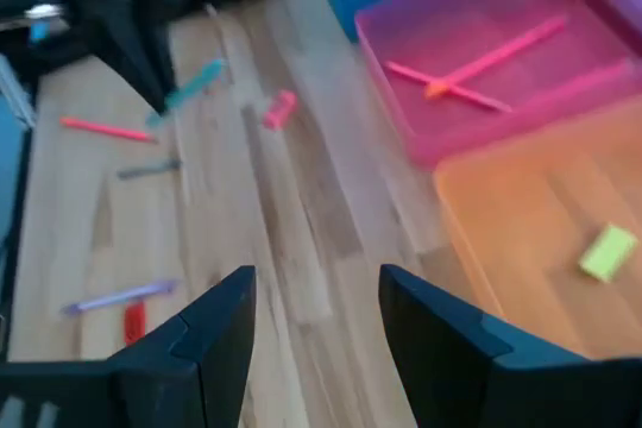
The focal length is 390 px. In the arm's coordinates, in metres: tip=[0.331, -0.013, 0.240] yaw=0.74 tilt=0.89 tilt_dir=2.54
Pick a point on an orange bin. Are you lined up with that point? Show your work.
Orange bin: at (535, 192)
Going straight down, the gripper lands at: (379, 373)
Error right in the image ≈ 0.157 m
Error up in the image ≈ 0.149 m
Image right, in the arm's axes = (cos(yaw), sin(yaw)) = (cos(0.74), sin(0.74)) = (0.738, 0.674)
Image up, in the arm's axes = (-sin(yaw), cos(yaw)) = (-0.674, 0.738)
Move = error right × image right + error up × image up = 0.157 × (0.738, 0.674) + 0.149 × (-0.674, 0.738) = (0.015, 0.216) m
New position = tip + move = (0.331, -0.013) + (0.015, 0.216) = (0.346, 0.203) m
Distance to move = √(0.015² + 0.216²) = 0.217 m
Lined up (within 0.02 m)? 0.217 ≥ 0.02, so no
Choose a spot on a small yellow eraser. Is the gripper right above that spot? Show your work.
Small yellow eraser: at (606, 255)
Going straight down, the gripper lands at: (379, 373)
Error right in the image ≈ 0.190 m
Error up in the image ≈ 0.082 m
Image right, in the arm's axes = (cos(yaw), sin(yaw)) = (cos(0.74), sin(0.74)) = (0.738, 0.674)
Image up, in the arm's axes = (-sin(yaw), cos(yaw)) = (-0.674, 0.738)
Move = error right × image right + error up × image up = 0.190 × (0.738, 0.674) + 0.082 × (-0.674, 0.738) = (0.085, 0.189) m
New position = tip + move = (0.331, -0.013) + (0.085, 0.189) = (0.416, 0.176) m
Distance to move = √(0.085² + 0.189²) = 0.207 m
Lined up (within 0.02 m)? 0.207 ≥ 0.02, so no
